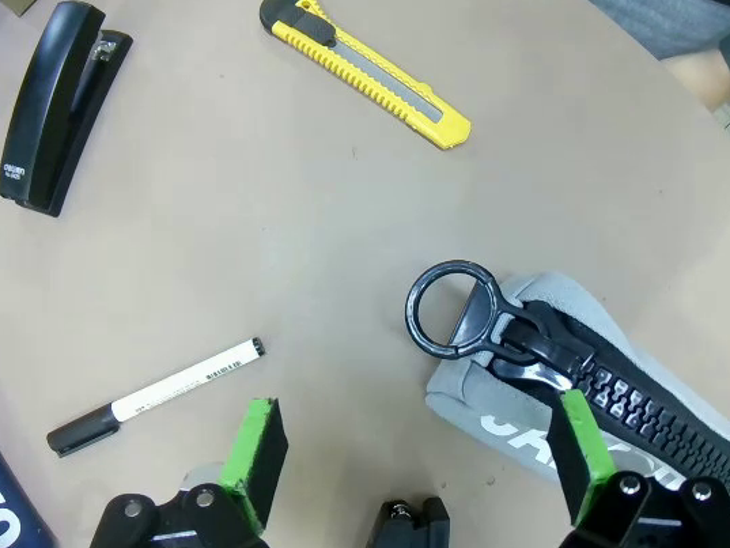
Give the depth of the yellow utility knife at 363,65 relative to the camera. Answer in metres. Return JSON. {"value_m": 0.270}
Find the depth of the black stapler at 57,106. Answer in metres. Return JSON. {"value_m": 0.217}
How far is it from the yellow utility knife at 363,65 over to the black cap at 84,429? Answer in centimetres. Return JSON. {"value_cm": 26.0}
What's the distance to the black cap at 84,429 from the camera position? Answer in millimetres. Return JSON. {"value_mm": 229}
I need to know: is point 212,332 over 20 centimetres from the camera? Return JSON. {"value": true}
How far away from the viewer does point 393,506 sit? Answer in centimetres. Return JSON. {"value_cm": 23.6}
